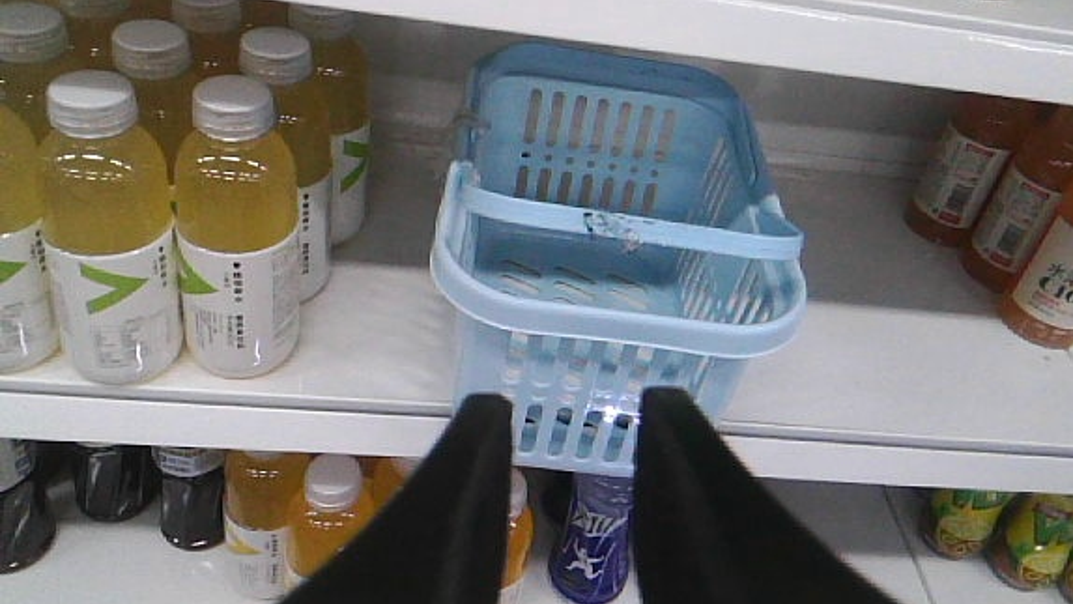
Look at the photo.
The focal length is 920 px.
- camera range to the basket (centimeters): 48.5
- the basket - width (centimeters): 19.5
